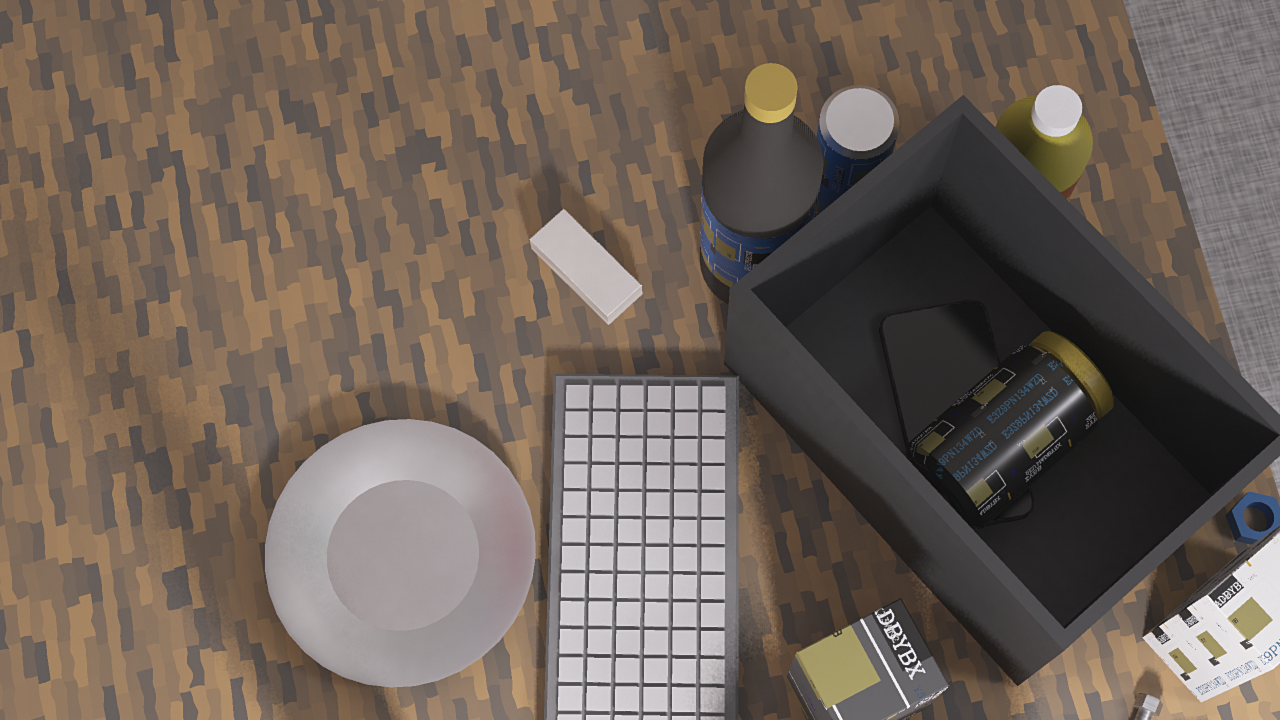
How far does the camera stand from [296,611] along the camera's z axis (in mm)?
1350

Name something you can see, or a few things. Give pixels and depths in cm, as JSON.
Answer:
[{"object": "bottle", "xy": [756, 180], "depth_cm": 121.7}, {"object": "jar", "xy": [1011, 427], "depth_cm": 130.3}]

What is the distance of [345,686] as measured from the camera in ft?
4.430

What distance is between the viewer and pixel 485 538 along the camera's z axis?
4.497 feet

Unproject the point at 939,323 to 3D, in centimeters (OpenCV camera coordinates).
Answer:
(21.1, -2.6, 140.3)

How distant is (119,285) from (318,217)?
151mm

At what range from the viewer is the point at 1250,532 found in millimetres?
1351

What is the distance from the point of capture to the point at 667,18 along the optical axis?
4.876 ft

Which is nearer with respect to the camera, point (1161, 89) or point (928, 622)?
point (928, 622)

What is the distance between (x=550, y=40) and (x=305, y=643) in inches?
18.87

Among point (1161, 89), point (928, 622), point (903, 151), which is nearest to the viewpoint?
point (903, 151)

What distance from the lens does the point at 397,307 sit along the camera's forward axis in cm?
142.6

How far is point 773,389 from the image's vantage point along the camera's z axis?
4.388ft

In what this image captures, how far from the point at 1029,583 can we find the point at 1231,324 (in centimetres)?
85.0

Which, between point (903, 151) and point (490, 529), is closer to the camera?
point (903, 151)

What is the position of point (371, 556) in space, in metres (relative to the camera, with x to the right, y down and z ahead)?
(-0.185, 0.135, 1.371)

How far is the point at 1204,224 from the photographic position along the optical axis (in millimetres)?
2136

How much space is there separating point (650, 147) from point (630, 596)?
0.335 meters
